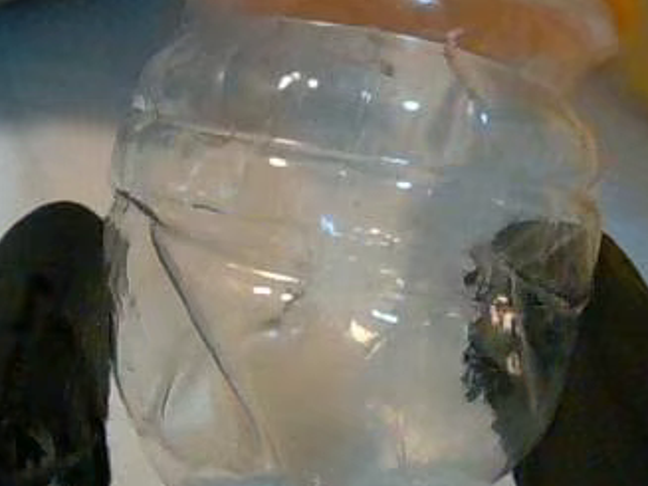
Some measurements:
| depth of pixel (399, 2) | 72 mm. |
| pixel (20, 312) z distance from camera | 71 mm. |
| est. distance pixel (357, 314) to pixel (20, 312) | 31 mm. |
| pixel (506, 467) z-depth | 82 mm. |
